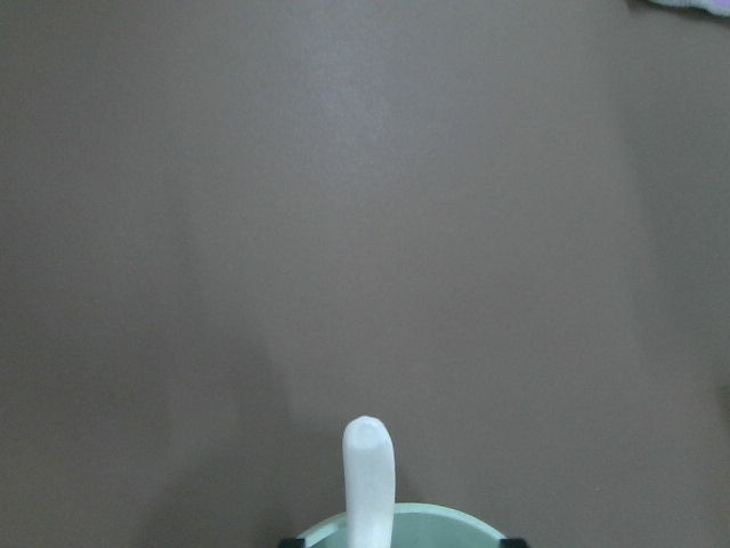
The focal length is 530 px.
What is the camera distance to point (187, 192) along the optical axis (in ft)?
0.89

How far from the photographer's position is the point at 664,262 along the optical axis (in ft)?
1.06

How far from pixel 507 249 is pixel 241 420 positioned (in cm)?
17.0

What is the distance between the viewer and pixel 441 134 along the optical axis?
12.46 inches

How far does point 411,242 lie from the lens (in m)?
0.29

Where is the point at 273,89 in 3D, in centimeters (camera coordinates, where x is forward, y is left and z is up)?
(29.9, 5.2, 10.6)

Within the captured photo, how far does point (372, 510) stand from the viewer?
0.569ft

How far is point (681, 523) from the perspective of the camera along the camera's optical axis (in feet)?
0.91

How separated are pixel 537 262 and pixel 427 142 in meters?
0.10

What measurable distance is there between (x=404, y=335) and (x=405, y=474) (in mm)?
68

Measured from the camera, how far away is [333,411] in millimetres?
257

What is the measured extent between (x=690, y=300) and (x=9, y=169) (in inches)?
14.96

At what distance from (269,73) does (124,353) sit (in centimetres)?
17.0

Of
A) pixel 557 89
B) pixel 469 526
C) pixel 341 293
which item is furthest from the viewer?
pixel 557 89

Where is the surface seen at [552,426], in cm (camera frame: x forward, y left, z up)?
(27.7, -9.8, -7.8)

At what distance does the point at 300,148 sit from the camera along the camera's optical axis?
0.29 meters

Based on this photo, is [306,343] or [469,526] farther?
[306,343]

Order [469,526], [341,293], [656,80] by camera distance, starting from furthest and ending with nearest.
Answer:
1. [656,80]
2. [341,293]
3. [469,526]

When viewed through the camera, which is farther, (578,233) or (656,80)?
(656,80)

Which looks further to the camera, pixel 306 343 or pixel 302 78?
pixel 302 78

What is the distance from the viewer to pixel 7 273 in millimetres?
243

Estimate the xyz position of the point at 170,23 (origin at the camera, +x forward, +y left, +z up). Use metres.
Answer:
(0.297, 0.109, 0.142)
